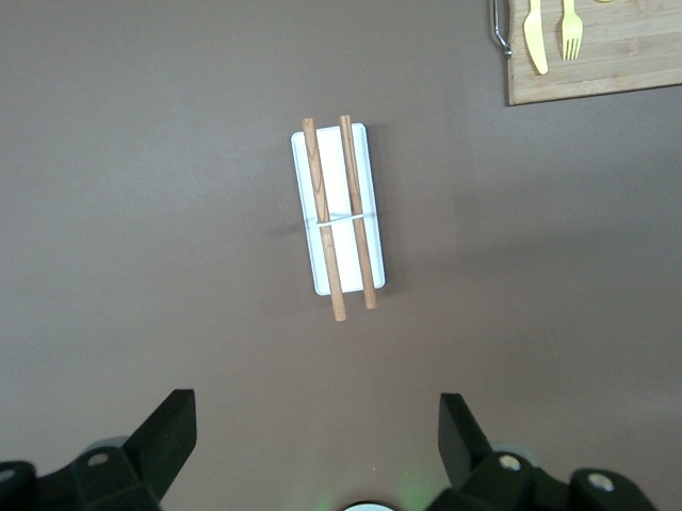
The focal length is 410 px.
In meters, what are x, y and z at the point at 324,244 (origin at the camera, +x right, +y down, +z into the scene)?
(-0.024, -0.019, 0.500)

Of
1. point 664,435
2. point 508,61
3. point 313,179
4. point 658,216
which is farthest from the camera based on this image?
point 664,435

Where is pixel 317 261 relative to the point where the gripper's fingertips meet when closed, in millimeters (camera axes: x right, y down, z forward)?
(-29, -60, 435)

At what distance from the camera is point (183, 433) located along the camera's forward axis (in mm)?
142

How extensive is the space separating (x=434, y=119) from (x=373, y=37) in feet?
0.454

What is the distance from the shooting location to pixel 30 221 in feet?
2.013

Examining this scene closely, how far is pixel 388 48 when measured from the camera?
0.562 metres

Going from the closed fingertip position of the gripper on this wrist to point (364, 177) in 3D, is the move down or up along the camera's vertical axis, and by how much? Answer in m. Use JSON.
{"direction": "up", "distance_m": 0.180}

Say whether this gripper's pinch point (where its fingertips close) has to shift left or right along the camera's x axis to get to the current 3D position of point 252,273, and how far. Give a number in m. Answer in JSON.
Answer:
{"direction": "left", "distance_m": 0.130}

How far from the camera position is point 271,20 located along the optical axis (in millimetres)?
556

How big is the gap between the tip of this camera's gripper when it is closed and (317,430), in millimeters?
563

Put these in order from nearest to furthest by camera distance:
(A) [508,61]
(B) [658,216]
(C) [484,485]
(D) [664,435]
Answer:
(C) [484,485] < (A) [508,61] < (B) [658,216] < (D) [664,435]

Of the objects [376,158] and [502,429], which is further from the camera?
[502,429]

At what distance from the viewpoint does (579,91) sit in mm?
561

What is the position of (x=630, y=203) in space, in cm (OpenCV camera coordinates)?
(42.0, -8.3, 60.1)

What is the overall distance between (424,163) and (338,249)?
178 mm

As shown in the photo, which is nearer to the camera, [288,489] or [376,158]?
[376,158]

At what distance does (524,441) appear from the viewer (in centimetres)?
68.1

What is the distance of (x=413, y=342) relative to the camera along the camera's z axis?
64.8 centimetres

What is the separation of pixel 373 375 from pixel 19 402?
0.583 meters

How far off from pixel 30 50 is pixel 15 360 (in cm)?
47.0

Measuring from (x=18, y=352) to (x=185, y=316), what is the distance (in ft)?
0.925

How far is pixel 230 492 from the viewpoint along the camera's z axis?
706mm

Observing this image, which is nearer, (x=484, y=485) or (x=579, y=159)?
(x=484, y=485)

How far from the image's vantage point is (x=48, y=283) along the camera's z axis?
0.633m

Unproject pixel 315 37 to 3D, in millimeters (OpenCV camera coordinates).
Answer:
(-39, -304, 560)

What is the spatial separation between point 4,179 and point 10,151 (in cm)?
4.2
